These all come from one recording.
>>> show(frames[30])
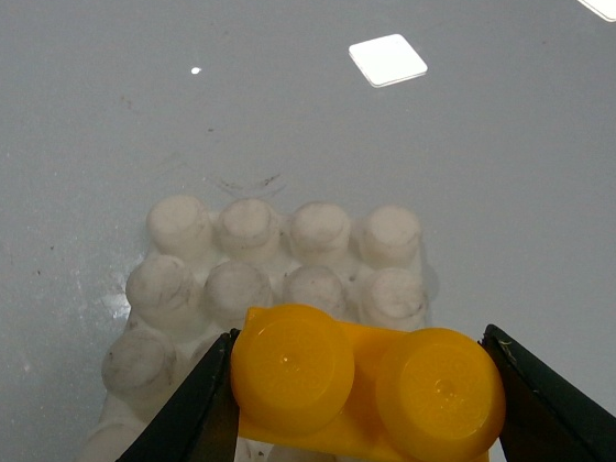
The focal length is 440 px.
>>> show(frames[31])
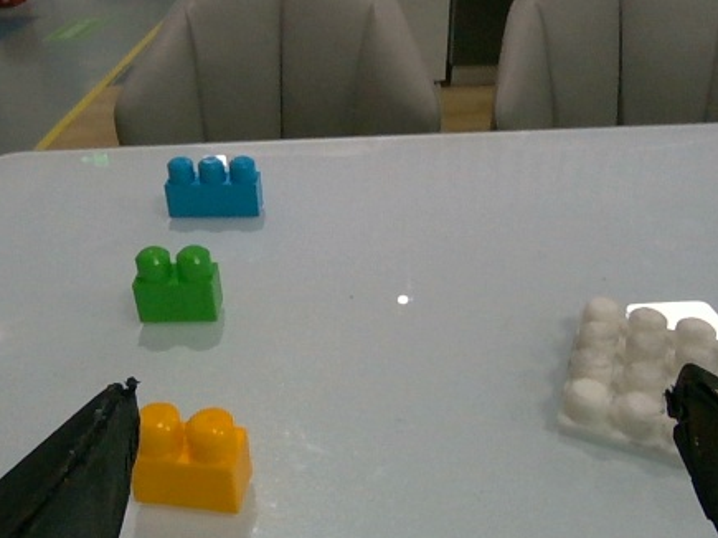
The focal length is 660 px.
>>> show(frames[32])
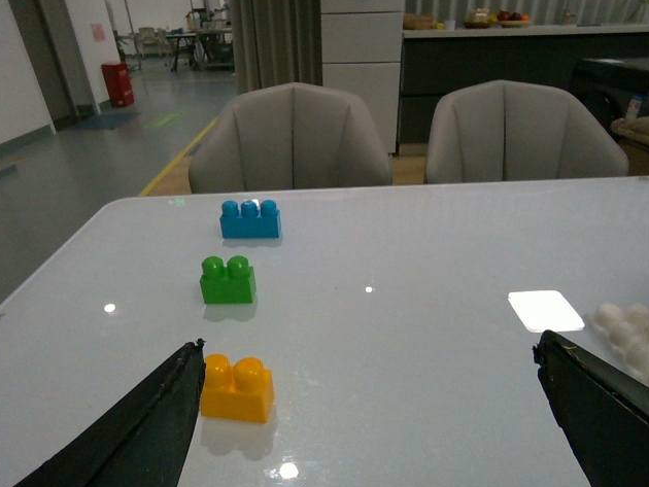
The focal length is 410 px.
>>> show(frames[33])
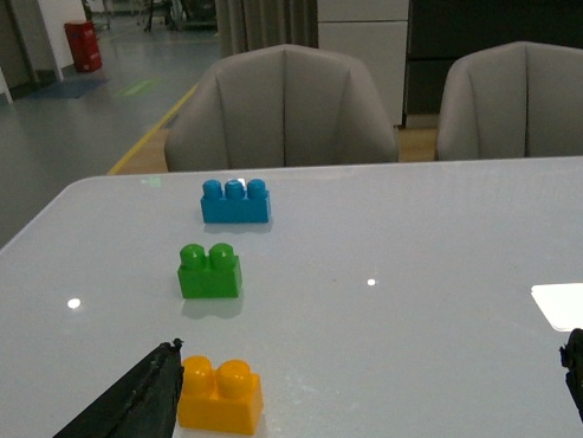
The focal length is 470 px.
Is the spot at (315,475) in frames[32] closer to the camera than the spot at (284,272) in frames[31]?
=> yep
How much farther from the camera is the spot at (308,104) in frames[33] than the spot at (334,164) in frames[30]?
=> 0.810 metres
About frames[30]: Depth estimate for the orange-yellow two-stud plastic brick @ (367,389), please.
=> approximately 0.095 metres
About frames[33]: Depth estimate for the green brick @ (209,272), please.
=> approximately 0.528 metres
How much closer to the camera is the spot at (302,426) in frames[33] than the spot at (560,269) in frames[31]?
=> 0.223 metres
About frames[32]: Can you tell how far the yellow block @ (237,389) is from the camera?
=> approximately 0.363 metres
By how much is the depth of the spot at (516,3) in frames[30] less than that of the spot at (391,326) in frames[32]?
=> 0.155 metres
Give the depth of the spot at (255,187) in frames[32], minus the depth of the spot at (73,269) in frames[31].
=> 0.476 metres
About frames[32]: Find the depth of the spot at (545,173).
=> approximately 1.015 metres
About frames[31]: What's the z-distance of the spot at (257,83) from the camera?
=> approximately 1.049 metres
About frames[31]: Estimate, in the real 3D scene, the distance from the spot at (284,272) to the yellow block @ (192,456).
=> approximately 0.257 metres
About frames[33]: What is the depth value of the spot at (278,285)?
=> approximately 0.563 metres
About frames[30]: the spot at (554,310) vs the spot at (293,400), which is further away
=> the spot at (554,310)
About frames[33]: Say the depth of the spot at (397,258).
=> approximately 0.601 metres
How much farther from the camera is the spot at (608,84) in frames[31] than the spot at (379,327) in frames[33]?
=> 0.559 metres
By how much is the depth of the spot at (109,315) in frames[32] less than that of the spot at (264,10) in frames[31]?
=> 0.487 metres
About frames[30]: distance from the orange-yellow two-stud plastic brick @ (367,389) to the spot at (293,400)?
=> approximately 0.021 metres
